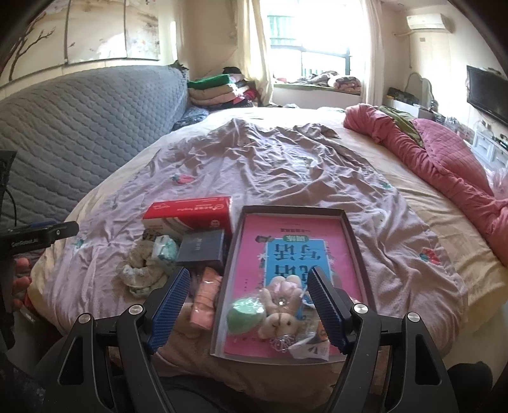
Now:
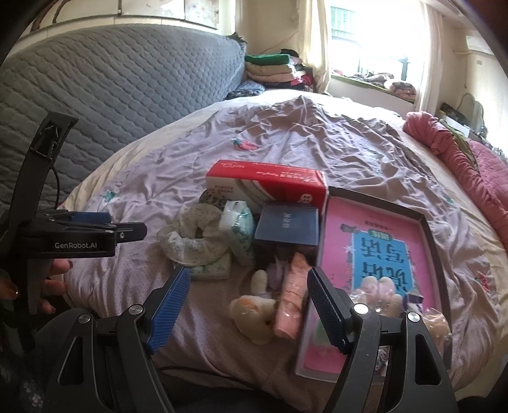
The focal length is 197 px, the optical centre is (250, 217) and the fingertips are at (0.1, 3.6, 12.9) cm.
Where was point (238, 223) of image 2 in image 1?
[162, 253]
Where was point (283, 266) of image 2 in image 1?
[197, 278]
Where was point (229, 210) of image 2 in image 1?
[157, 244]
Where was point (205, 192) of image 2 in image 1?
[144, 231]
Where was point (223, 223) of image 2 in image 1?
[153, 254]
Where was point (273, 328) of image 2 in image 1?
[189, 322]
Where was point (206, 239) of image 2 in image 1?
[149, 267]
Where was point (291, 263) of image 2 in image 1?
[202, 276]
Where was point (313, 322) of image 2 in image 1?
[224, 316]
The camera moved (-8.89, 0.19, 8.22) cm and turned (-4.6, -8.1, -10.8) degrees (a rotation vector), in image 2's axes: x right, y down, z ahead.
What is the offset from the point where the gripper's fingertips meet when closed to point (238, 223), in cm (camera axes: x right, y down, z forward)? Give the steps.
In image 1: (162, 253)
Lens distortion: too large to triangulate
Estimated depth: about 22.1 cm
Right of the camera = (x - centre x) * depth / focal length = (238 - 250) * 22.1 / 197 = -1.3 cm
Down from the camera = (y - centre y) * depth / focal length = (223 - 217) * 22.1 / 197 = 0.7 cm
From the fingertips = (right, down, depth) - fingertips = (-1.3, 0.7, 22.1) - (0.1, 3.6, 12.9) = (-1.4, -2.9, 9.2) cm
Between the fingers? no
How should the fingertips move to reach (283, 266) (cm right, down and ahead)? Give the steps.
In image 1: (197, 278)
Lens distortion: too large to triangulate
Estimated depth: about 21.1 cm
Right of the camera: about 3.6 cm
Down from the camera: about 5.4 cm
From the fingertips = (right, down, depth) - fingertips = (3.6, 5.4, 21.1) - (0.1, 3.6, 12.9) = (3.5, 1.8, 8.2) cm
Between the fingers? no
